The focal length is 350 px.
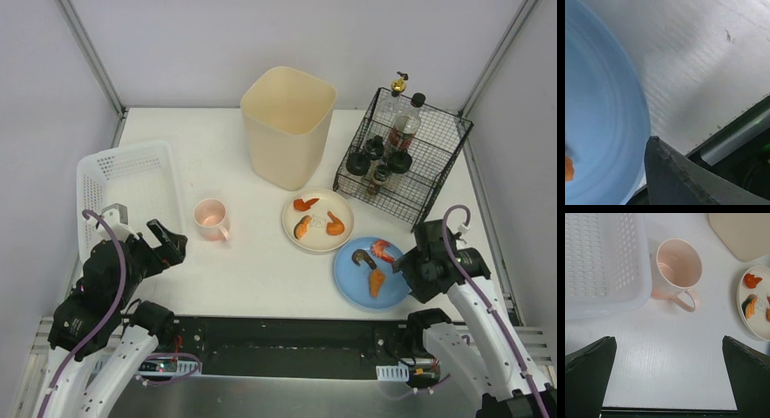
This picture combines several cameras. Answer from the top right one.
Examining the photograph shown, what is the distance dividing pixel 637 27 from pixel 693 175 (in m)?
0.104

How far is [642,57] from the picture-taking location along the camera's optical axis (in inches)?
7.61

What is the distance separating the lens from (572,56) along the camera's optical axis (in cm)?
19.0

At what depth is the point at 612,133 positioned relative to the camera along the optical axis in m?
0.218

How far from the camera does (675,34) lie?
0.187 meters

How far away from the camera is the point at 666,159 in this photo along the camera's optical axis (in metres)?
0.115

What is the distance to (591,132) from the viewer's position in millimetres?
219

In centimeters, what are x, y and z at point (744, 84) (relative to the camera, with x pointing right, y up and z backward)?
(3.9, 1.0, -20.3)

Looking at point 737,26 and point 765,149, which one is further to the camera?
point 765,149

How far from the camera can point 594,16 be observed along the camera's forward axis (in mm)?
161

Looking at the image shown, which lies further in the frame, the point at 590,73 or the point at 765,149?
the point at 765,149

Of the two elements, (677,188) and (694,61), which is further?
(694,61)

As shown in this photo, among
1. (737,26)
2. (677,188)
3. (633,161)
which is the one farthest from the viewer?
(633,161)

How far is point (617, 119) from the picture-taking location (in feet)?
0.697

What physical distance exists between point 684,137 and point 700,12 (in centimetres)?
7.7

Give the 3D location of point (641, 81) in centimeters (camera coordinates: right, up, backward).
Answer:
(-1.6, 1.2, -20.0)

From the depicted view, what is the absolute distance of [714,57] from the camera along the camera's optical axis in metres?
0.194

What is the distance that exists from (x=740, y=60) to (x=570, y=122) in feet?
0.347

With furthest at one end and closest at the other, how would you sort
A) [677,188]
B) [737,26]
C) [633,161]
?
1. [633,161]
2. [737,26]
3. [677,188]

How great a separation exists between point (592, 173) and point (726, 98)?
10.1 cm

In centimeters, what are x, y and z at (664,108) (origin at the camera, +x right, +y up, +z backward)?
(-0.3, -0.4, -21.0)

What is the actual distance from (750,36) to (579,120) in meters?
0.108

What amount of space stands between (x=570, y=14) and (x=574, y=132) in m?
0.081
